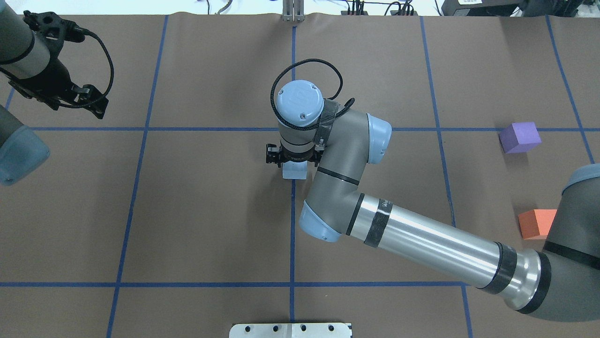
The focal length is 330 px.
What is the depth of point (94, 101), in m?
0.599
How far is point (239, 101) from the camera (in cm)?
93.0
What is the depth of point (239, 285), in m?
0.756
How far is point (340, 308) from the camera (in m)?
0.740
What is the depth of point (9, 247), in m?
0.770
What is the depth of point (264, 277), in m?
0.762
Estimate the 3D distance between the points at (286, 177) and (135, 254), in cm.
40.5
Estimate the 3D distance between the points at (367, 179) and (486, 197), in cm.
30.4
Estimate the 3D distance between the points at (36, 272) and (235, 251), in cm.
45.6
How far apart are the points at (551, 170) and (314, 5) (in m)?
0.920
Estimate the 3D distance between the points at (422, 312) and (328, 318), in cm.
21.3
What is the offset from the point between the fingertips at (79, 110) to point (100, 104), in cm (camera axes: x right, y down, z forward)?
7.2, -0.1, -4.7
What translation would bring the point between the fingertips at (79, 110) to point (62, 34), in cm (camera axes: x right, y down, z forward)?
6.0, -10.2, -13.0
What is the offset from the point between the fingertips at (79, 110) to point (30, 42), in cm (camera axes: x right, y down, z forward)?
6.4, -6.1, -19.9
